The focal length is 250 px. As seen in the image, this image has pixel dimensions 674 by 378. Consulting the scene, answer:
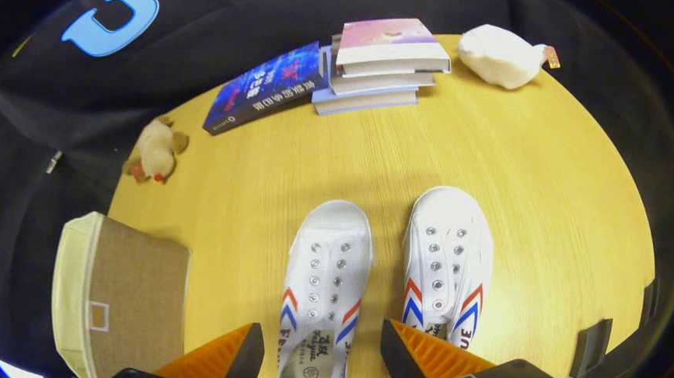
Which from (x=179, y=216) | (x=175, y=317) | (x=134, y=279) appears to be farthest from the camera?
(x=179, y=216)

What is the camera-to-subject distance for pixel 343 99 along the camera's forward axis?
0.378 m

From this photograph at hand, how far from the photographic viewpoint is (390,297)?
23.2 centimetres

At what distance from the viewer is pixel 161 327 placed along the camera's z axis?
9.40 inches

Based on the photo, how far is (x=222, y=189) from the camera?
0.383 metres

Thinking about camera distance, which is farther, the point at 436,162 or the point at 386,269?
the point at 436,162

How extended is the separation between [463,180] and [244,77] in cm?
50.2

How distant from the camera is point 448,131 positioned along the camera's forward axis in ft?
1.069

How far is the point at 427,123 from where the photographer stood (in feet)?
1.123

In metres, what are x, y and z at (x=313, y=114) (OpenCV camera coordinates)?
(-0.037, -0.146, 0.415)

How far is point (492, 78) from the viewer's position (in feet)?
1.120

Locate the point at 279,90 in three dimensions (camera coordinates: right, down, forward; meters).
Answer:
(-0.091, -0.192, 0.390)

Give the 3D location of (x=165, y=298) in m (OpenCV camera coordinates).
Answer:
(-0.242, 0.168, 0.268)

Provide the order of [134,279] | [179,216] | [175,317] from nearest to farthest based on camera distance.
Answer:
[134,279] < [175,317] < [179,216]

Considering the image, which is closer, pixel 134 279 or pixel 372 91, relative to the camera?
pixel 134 279

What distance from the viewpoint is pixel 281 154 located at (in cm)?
38.3

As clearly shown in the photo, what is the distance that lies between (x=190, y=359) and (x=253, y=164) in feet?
1.149

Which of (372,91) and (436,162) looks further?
(372,91)

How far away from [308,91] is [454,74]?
0.882 feet

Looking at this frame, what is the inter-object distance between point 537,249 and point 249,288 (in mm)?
347

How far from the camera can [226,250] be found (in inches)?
12.57

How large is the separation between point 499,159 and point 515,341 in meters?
0.249

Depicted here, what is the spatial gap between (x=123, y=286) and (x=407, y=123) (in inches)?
17.97
